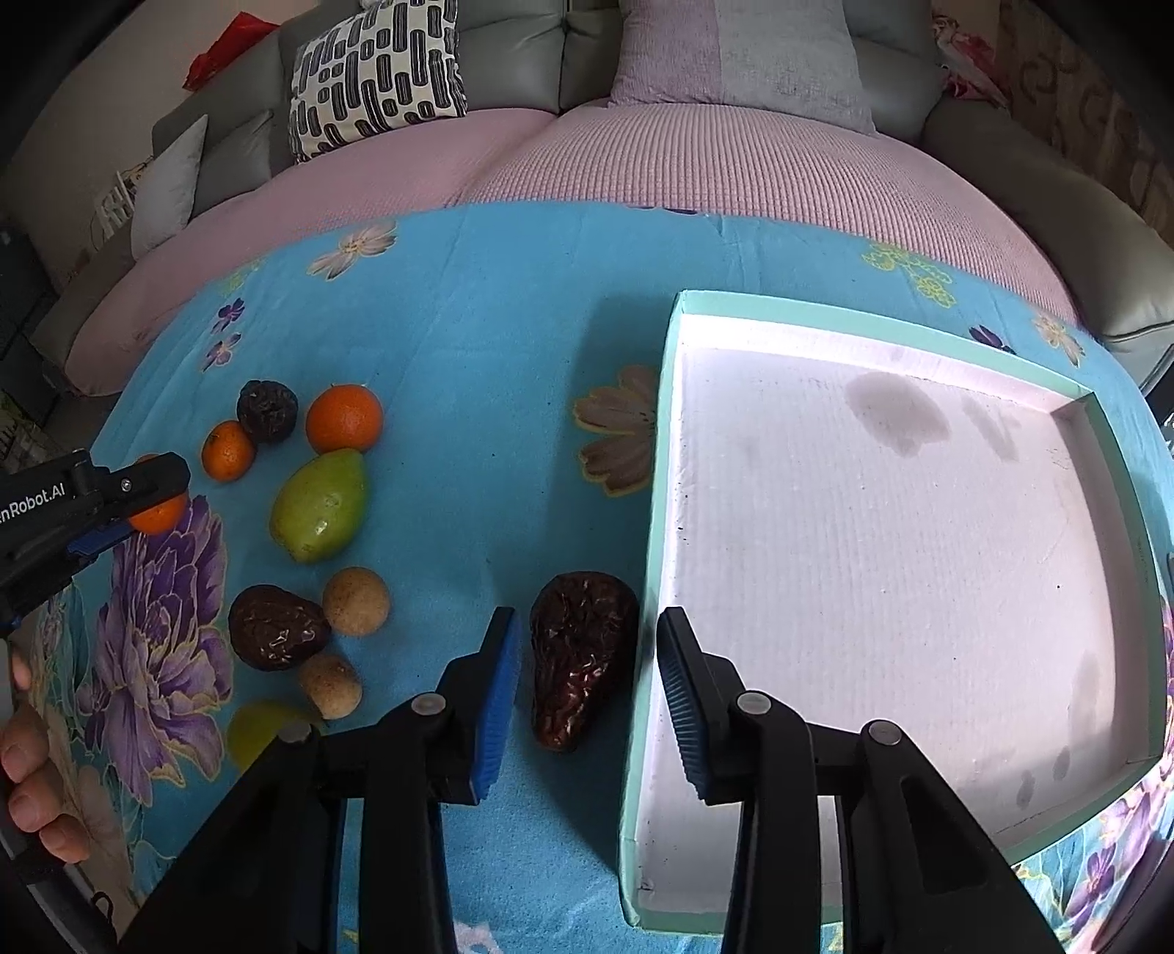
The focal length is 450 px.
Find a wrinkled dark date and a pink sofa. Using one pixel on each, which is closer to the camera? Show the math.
Wrinkled dark date: at (580, 654), depth ≈ 11.7 cm
Pink sofa: at (661, 169), depth ≈ 32.6 cm
Comparison: 11.7 < 32.6
Closer to the camera: wrinkled dark date
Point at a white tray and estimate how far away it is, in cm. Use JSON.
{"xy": [655, 584], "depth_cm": 12.7}
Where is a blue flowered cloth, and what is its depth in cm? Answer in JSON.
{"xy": [456, 353], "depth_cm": 22.1}
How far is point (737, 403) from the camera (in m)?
0.185
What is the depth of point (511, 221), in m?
0.282
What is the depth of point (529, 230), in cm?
27.3
